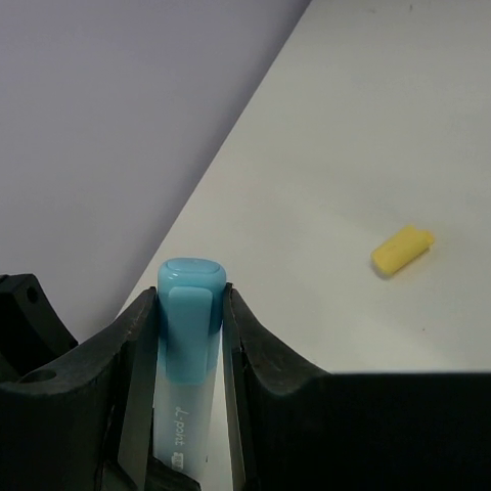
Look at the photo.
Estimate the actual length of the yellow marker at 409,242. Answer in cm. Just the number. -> 4.3
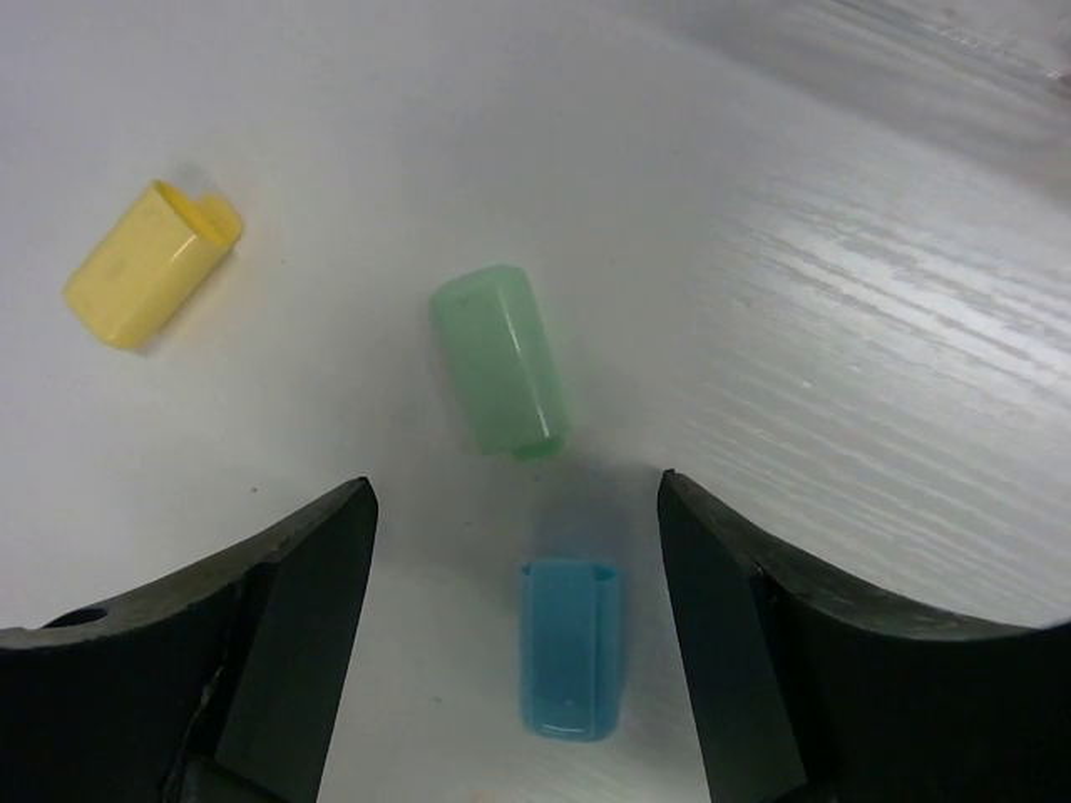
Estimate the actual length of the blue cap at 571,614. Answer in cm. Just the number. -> 4.1
